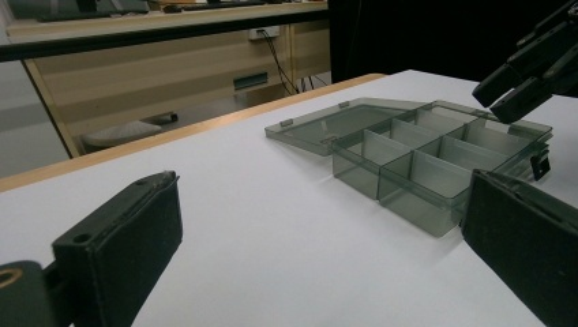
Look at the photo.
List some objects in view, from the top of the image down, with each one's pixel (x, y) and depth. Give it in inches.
- white power outlet: [259, 33]; 57.6 in
- gray transparent compartment box: [416, 160]; 10.9 in

